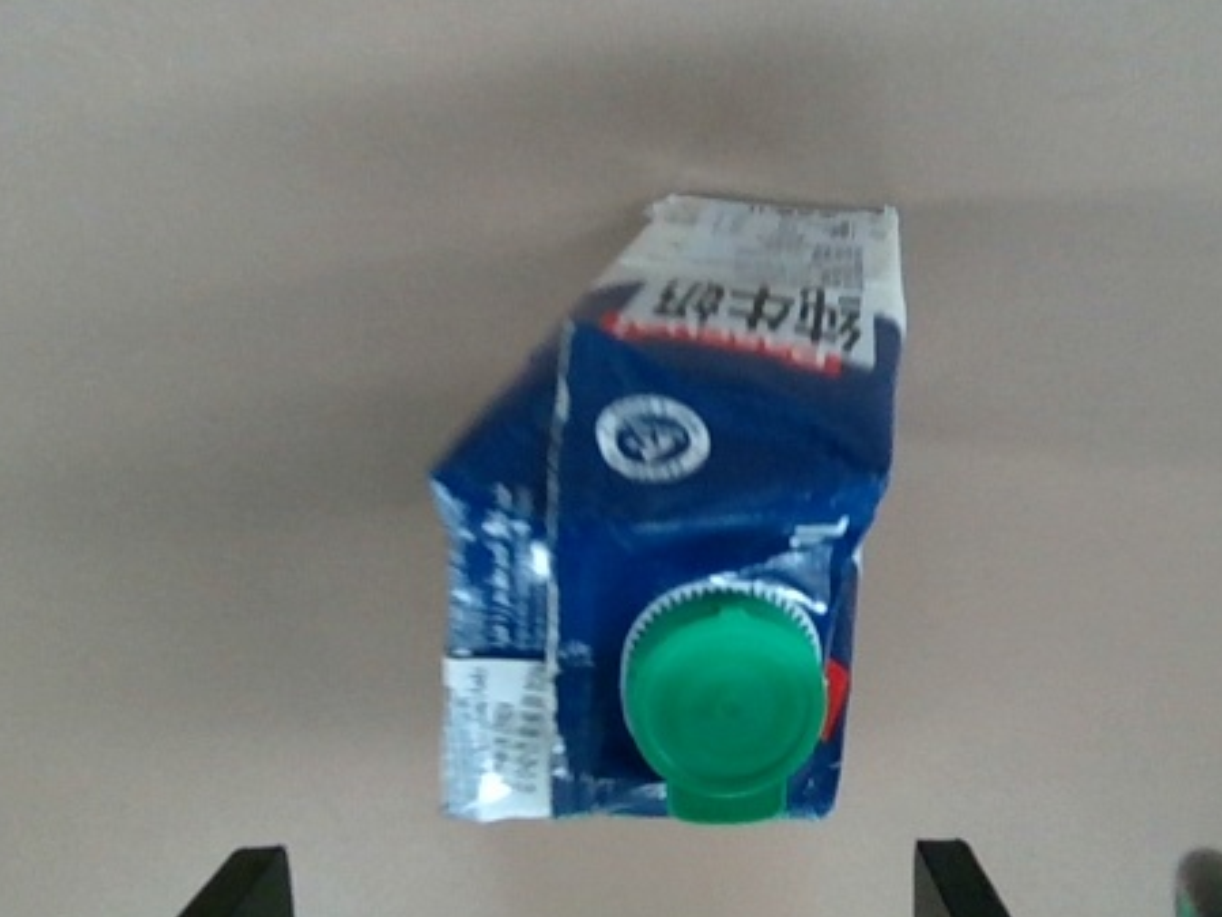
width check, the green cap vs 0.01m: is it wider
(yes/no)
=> yes
